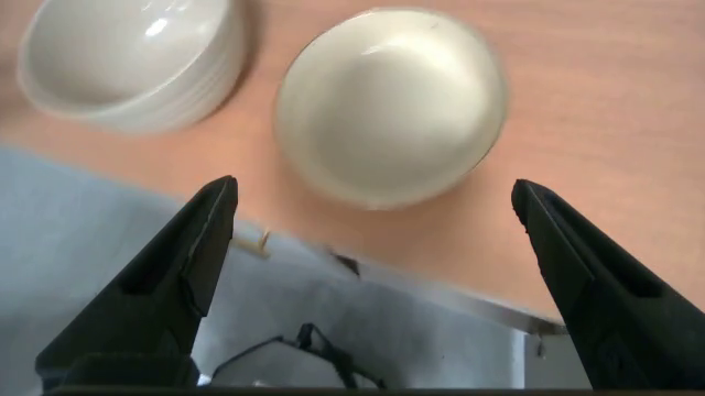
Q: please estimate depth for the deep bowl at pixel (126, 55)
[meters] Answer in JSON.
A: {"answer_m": 0.268}
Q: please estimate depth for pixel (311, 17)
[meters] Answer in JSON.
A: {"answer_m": 0.307}
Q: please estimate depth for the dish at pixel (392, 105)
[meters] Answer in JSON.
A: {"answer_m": 0.253}
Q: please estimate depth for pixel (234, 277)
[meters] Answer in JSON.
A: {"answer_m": 1.063}
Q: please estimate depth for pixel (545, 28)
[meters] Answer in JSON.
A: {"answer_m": 0.266}
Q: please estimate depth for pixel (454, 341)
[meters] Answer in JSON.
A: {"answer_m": 0.886}
